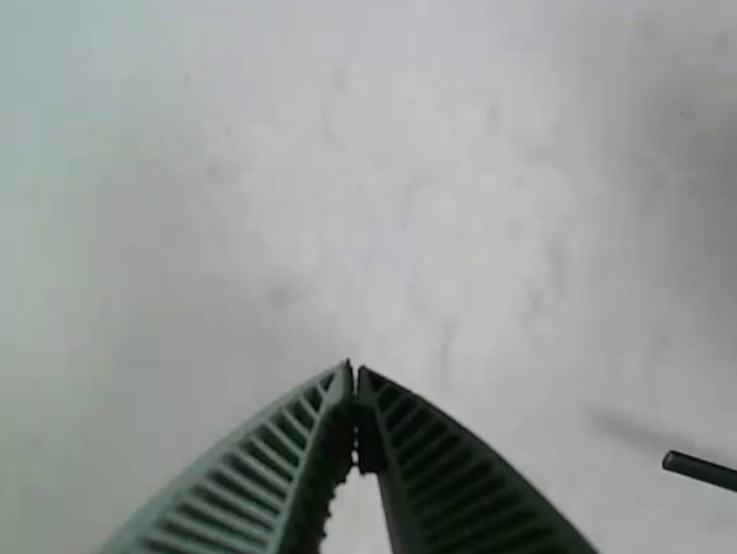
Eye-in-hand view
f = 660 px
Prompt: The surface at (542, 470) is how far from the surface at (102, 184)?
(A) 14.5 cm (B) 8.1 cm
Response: A

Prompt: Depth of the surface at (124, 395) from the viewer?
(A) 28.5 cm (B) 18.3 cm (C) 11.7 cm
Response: B

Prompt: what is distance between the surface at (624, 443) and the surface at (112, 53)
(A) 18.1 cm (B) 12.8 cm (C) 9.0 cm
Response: A

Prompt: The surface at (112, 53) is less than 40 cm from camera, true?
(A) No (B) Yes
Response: B

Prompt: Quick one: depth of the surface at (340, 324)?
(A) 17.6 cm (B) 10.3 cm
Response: A

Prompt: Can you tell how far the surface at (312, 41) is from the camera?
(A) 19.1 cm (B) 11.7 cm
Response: A

